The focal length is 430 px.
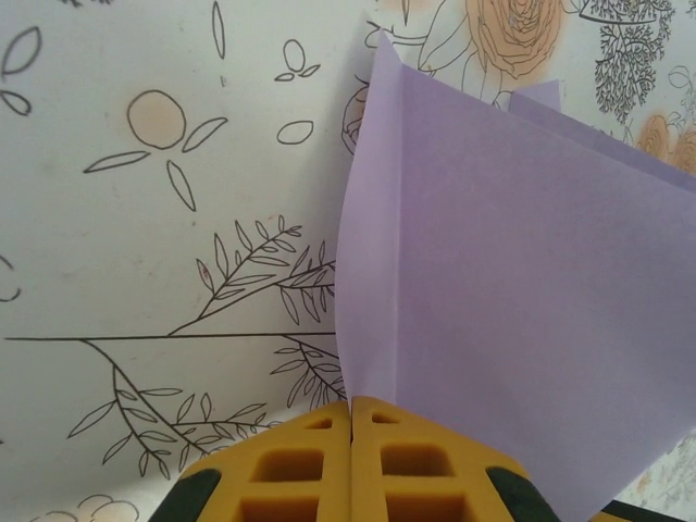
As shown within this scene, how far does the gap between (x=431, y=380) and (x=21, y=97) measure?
10.3 centimetres

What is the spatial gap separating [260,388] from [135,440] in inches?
1.04

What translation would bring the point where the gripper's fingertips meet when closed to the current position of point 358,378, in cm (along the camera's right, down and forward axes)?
(0.2, -0.7, 0.8)

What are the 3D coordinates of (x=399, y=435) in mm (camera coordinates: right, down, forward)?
(10, 30, 73)

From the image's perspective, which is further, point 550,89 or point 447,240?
point 550,89

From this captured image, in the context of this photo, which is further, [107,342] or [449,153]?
[449,153]

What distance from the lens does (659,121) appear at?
0.17 m

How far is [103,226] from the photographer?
0.07 m

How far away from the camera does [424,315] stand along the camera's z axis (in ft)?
0.36

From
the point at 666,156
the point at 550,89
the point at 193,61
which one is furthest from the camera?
the point at 666,156

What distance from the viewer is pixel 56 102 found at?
0.06m

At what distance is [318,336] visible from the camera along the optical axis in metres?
0.10

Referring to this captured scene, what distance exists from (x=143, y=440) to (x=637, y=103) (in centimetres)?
19.4

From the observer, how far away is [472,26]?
0.343 ft

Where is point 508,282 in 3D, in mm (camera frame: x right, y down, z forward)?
(40, 5, 104)

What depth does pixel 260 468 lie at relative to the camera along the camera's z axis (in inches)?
2.71

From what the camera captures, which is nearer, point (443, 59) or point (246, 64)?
point (246, 64)

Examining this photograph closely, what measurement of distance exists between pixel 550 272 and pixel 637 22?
0.358 ft

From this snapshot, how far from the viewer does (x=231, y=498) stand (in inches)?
2.24

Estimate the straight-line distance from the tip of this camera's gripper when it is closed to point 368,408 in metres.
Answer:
0.01

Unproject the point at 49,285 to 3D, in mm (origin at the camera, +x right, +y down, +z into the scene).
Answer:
(-47, 4, 68)

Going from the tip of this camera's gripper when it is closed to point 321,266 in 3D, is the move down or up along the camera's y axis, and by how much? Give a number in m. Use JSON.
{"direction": "up", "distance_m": 0.034}

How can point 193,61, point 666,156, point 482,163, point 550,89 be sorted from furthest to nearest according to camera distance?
point 666,156 → point 550,89 → point 482,163 → point 193,61

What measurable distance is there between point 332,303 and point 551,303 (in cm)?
5.3

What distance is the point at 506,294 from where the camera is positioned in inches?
4.14

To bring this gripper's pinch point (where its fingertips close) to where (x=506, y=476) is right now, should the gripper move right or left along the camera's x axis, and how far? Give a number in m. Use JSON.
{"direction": "right", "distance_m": 0.021}
